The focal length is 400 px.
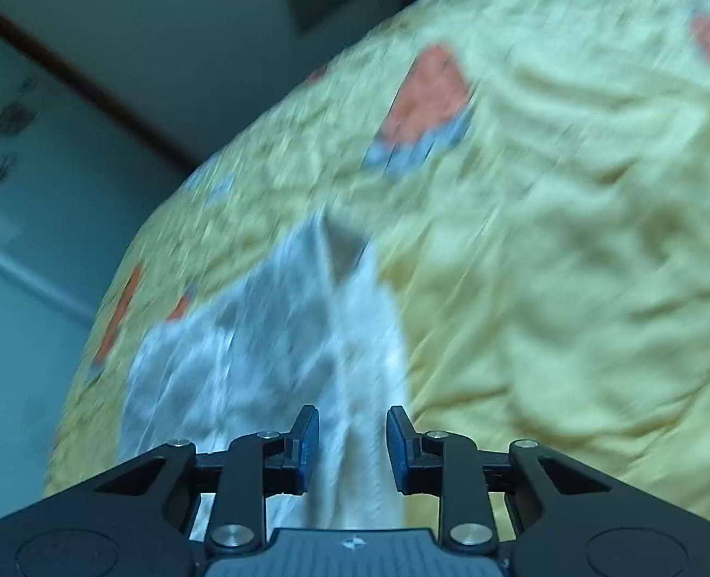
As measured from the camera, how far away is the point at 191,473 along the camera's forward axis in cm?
7.9

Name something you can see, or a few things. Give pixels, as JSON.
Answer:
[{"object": "pants", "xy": [260, 348]}]

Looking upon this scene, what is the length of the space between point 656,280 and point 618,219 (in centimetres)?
3.4

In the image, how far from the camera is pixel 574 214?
167 millimetres

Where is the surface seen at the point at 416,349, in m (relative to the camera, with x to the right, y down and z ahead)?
(0.029, 0.029, 0.187)

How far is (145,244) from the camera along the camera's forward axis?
2.362ft

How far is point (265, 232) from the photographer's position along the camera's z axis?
0.371 meters

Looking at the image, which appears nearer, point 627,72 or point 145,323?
point 627,72

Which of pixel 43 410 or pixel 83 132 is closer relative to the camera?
pixel 43 410

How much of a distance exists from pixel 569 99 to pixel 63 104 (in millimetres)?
1675

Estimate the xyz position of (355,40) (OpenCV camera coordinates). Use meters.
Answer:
(0.001, -0.810, 1.146)

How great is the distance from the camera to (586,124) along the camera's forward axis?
0.625ft

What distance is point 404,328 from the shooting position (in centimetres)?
19.7

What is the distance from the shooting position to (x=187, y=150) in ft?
5.039

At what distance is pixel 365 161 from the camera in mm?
322

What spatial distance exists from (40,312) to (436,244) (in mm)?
1142

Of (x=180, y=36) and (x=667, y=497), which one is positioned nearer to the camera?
(x=667, y=497)

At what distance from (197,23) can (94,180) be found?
65.4cm
